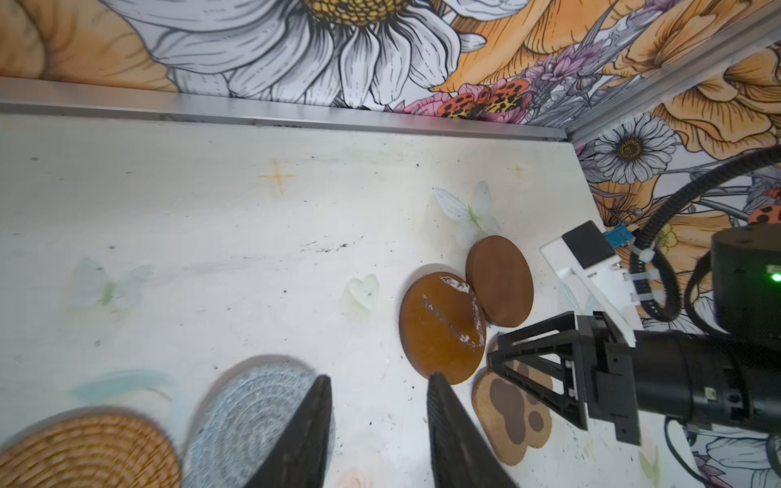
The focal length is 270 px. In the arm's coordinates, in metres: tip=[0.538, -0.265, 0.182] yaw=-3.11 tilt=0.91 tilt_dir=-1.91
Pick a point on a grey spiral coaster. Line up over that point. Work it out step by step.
Grey spiral coaster: pixel (250, 410)
Where the gripper would land: (297, 365)
Error right in the picture ≈ -0.031 m
Error up in the picture ≈ -0.029 m
Picture right, in the arm's axes = (cos(yaw), sin(yaw)) = (cos(-3.11), sin(-3.11)) = (-1.000, -0.032)
Picture up, in the arm's axes = (-sin(yaw), cos(yaw)) = (0.032, -1.000)
Move = error right · picture right + error up · picture up = -0.031 · (-1.000, -0.032) + (-0.029) · (0.032, -1.000) = (0.030, 0.030) m
Target = tip + move = (0.538, -0.265) + (0.030, 0.030) = (0.568, -0.235) m
Length of the move = √(0.030² + 0.030²) = 0.042 m
Lined up already (within 0.02 m)? 0.042 ≥ 0.02, so no
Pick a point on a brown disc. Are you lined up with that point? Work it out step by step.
Brown disc: pixel (440, 317)
Where the gripper would land: (297, 365)
Error right in the picture ≈ 0.146 m
Error up in the picture ≈ 0.039 m
Picture right, in the arm's axes = (cos(yaw), sin(yaw)) = (cos(-3.11), sin(-3.11)) = (-1.000, -0.032)
Picture up, in the arm's axes = (-sin(yaw), cos(yaw)) = (0.032, -1.000)
Move = error right · picture right + error up · picture up = 0.146 · (-1.000, -0.032) + 0.039 · (0.032, -1.000) = (-0.145, -0.044) m
Target = tip + move = (0.538, -0.265) + (-0.145, -0.044) = (0.393, -0.309) m
Length of the move = √((-0.145)² + (-0.044)²) = 0.152 m
Lined up (within 0.02 m)? 0.152 ≥ 0.02, so no
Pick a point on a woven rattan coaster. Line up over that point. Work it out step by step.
Woven rattan coaster: pixel (107, 449)
Where the gripper would land: (297, 365)
Error right in the picture ≈ -0.111 m
Error up in the picture ≈ -0.043 m
Picture right, in the arm's axes = (cos(yaw), sin(yaw)) = (cos(-3.11), sin(-3.11)) = (-1.000, -0.032)
Picture up, in the arm's axes = (-sin(yaw), cos(yaw)) = (0.032, -1.000)
Move = error right · picture right + error up · picture up = -0.111 · (-1.000, -0.032) + (-0.043) · (0.032, -1.000) = (0.110, 0.047) m
Target = tip + move = (0.538, -0.265) + (0.110, 0.047) = (0.648, -0.218) m
Length of the move = √(0.110² + 0.047²) = 0.120 m
Lined up already (within 0.02 m)? 0.120 ≥ 0.02, so no
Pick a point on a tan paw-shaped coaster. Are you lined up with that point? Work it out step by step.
Tan paw-shaped coaster: pixel (513, 415)
Where the gripper would land: (297, 365)
Error right in the picture ≈ 0.246 m
Error up in the picture ≈ -0.058 m
Picture right, in the arm's axes = (cos(yaw), sin(yaw)) = (cos(-3.11), sin(-3.11)) = (-1.000, -0.032)
Picture up, in the arm's axes = (-sin(yaw), cos(yaw)) = (0.032, -1.000)
Move = error right · picture right + error up · picture up = 0.246 · (-1.000, -0.032) + (-0.058) · (0.032, -1.000) = (-0.248, 0.050) m
Target = tip + move = (0.538, -0.265) + (-0.248, 0.050) = (0.290, -0.215) m
Length of the move = √((-0.248)² + 0.050²) = 0.253 m
Lined up (within 0.02 m)? 0.253 ≥ 0.02, so no
